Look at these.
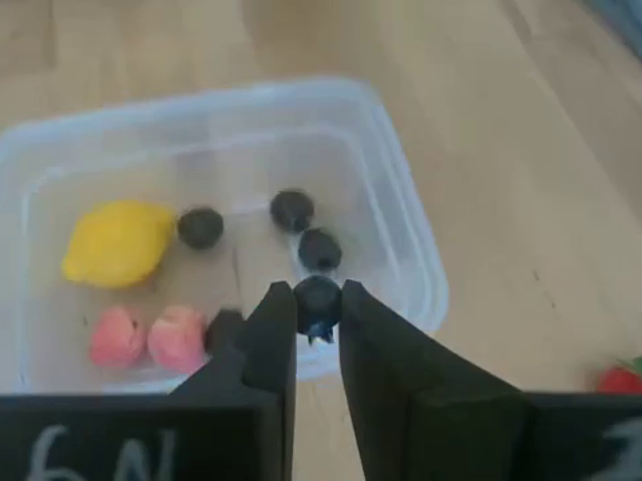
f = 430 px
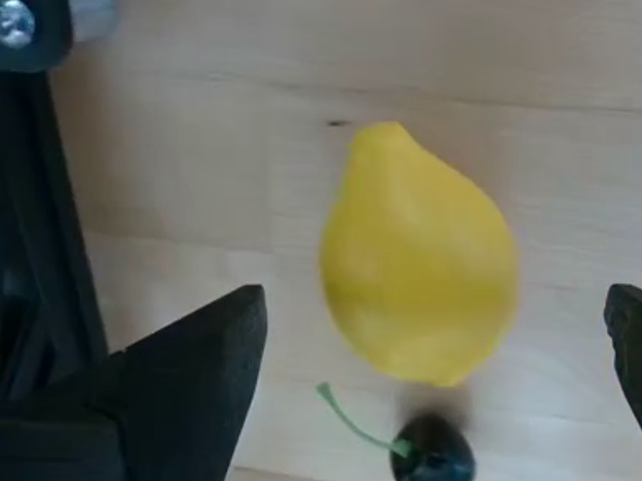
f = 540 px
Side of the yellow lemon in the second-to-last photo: left.
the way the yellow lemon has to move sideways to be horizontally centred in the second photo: left.
